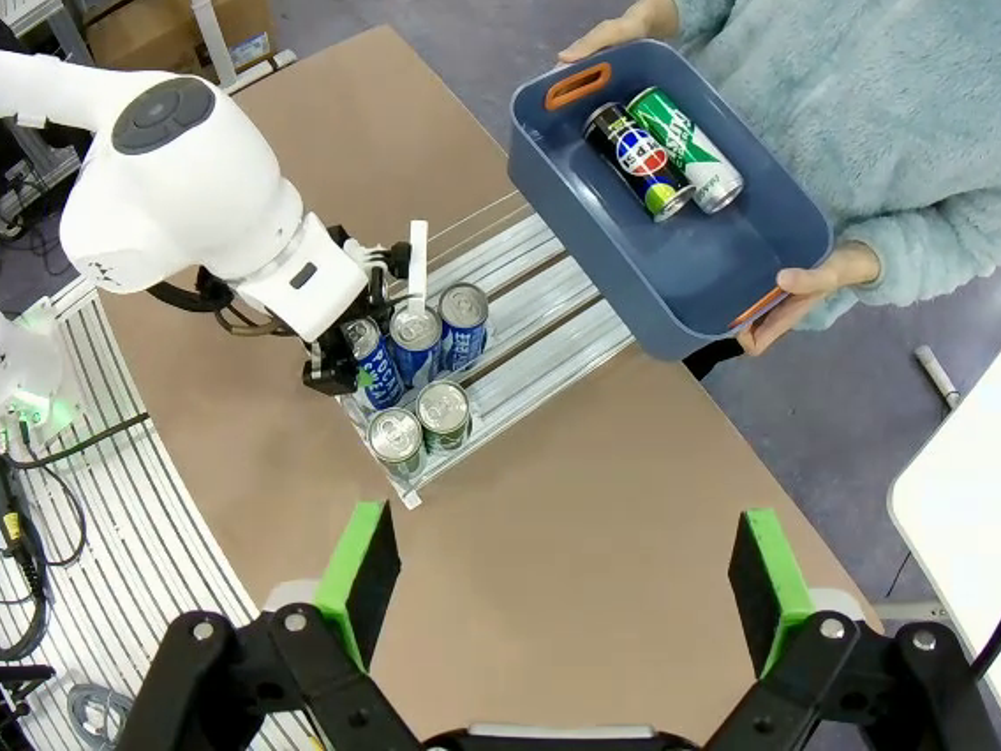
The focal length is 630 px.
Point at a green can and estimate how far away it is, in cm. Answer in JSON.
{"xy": [718, 182], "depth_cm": 59.8}
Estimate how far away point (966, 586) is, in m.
0.764
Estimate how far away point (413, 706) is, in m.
0.614
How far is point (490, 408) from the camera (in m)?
0.739
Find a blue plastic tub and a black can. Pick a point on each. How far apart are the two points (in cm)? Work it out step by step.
Blue plastic tub: pixel (686, 279), depth ≈ 62.4 cm
Black can: pixel (615, 134), depth ≈ 61.3 cm
Offset across the image ≈ 16.2 cm
Depth offset = 62.4 - 61.3 = 1.1 cm
Distance = √(offset across the image² + depth offset²) = √(16.2² + 1.1²) = 16.2 cm
